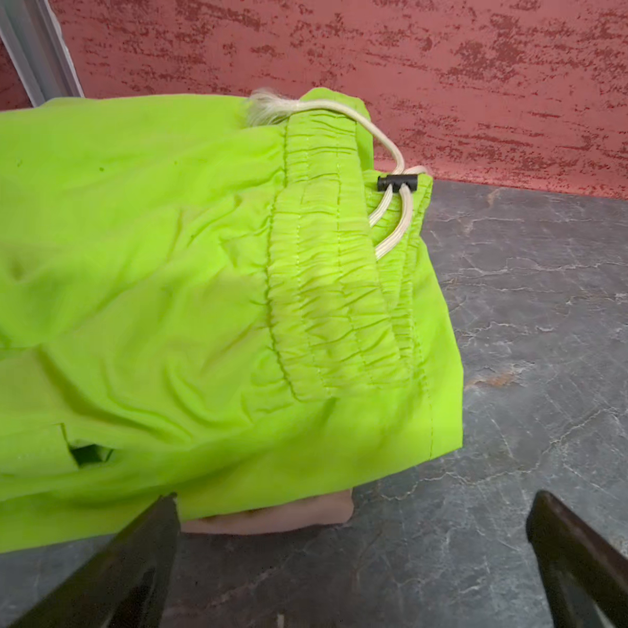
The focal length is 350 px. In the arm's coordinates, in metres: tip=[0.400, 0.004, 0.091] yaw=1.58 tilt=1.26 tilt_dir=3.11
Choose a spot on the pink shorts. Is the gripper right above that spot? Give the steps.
Pink shorts: pixel (284, 517)
Where the gripper would land: (329, 583)
Gap right in the image ≈ -0.021 m
Gap up in the image ≈ 0.020 m
Image right, in the arm's axes = (cos(yaw), sin(yaw)) = (cos(1.58), sin(1.58)) = (-0.009, 1.000)
Image up, in the arm's axes = (-sin(yaw), cos(yaw)) = (-1.000, -0.009)
Move = gap right × image right + gap up × image up = -0.021 × (-0.009, 1.000) + 0.020 × (-1.000, -0.009) = (-0.020, -0.021) m
Goal = tip + move = (0.400, 0.004) + (-0.020, -0.021) = (0.380, -0.017) m
Distance to move = √((-0.020)² + (-0.021)²) = 0.029 m
Lined up (within 0.02 m)? 0.029 ≥ 0.02, so no
